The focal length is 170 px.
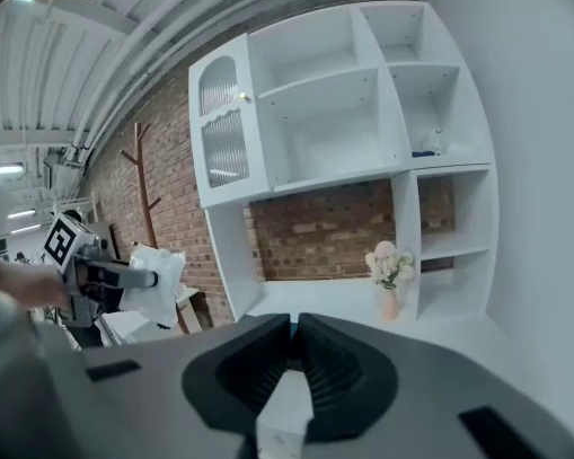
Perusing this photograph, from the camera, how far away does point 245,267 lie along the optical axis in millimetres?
806

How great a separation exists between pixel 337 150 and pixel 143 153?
5.218ft

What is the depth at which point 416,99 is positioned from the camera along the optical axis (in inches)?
18.76

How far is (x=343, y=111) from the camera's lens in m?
0.60

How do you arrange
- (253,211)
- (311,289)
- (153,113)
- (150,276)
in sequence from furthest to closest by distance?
(153,113) → (253,211) → (311,289) → (150,276)

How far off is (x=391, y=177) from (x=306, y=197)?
1.270ft

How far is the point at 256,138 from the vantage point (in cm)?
48.8

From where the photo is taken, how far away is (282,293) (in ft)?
2.76

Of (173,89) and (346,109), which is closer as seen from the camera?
(346,109)

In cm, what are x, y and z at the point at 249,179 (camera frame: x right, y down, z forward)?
(-11.8, -15.7, 52.2)

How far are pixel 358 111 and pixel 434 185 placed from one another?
1.526ft

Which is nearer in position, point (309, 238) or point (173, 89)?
point (309, 238)

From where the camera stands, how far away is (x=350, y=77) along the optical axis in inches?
15.70

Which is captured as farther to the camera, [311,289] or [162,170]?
[162,170]

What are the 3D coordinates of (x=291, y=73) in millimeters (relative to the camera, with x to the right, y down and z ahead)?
(15, -717, 624)

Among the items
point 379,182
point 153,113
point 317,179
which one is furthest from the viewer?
point 153,113

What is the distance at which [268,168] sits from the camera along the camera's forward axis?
51.6cm

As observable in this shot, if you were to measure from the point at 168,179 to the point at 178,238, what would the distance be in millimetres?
446

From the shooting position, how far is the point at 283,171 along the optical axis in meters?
0.64

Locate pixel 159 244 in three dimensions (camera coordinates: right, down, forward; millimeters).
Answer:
(-1104, 126, 1286)

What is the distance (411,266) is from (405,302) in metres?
0.19

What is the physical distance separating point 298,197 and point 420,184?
56.5cm

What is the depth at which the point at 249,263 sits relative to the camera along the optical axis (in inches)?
33.32
